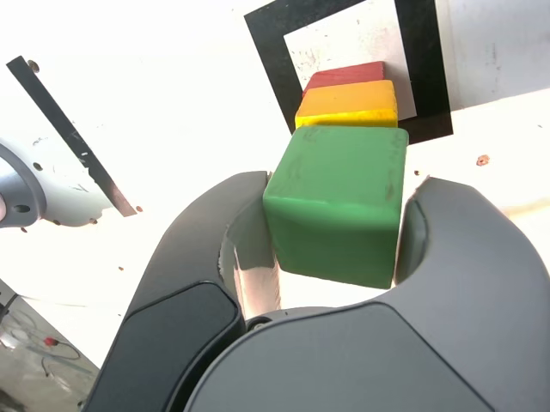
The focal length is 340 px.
Tell me how far into the scene pixel <493, 70> sits, measured from the camera.
(A) 0.30 meters (B) 0.11 meters (C) 0.18 meters
(C)
Length of the straight line joining pixel <493, 140> and pixel <102, 84>?
(A) 0.16 meters (B) 0.26 meters (C) 0.43 meters
(B)
Give me the range from the camera to pixel <493, 140>.
(A) 0.05 meters (B) 0.20 meters (C) 0.10 meters (D) 0.03 meters
(B)
Has pixel <102, 84> got more than 0.12 meters of space between it and the camera?
(A) Yes (B) No
(A)
Looking at this photo, what's the depth of pixel <95, 124>?
(A) 0.26 meters (B) 0.13 meters
(A)
Is it more than 0.4 meters from the camera to pixel <152, 196>?
(A) Yes (B) No
(B)
Check whether the distance from the camera to pixel <52, 183> is below 0.1 meters.
(A) Yes (B) No
(B)
I want to know how far pixel <223, 26> is from the camera.
(A) 0.05 meters (B) 0.20 meters (C) 0.08 meters (D) 0.13 meters
(B)
